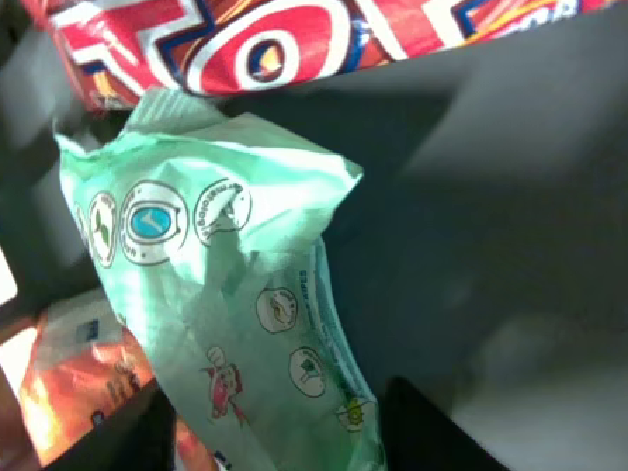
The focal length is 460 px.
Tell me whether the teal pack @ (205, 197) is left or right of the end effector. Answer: From what I can see, left.
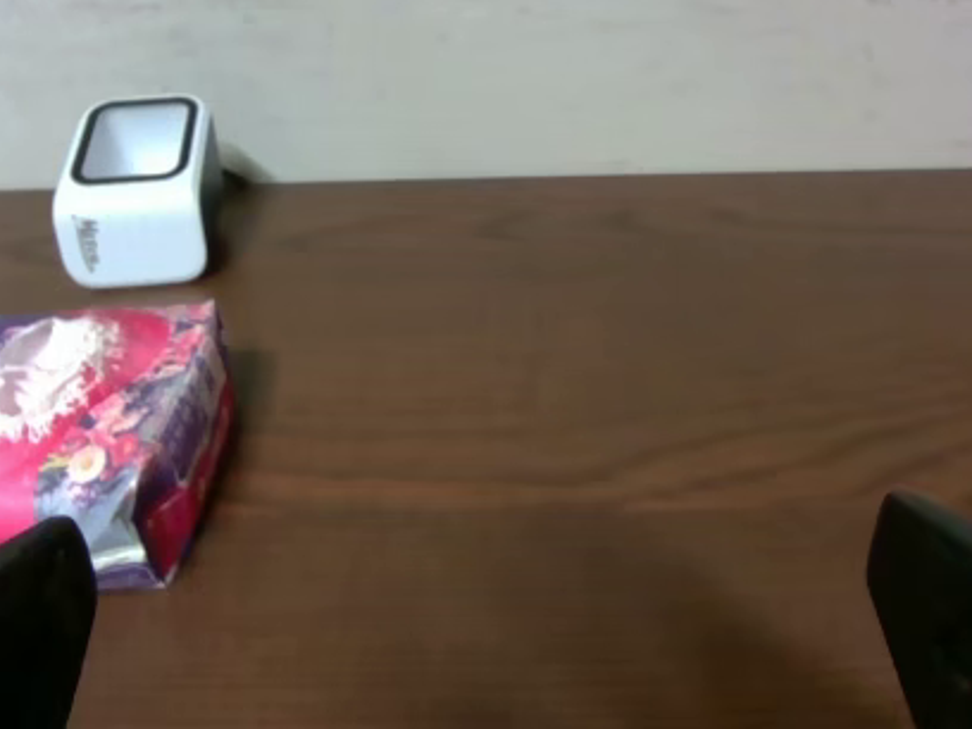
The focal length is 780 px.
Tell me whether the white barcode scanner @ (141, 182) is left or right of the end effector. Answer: From what I can see, left.
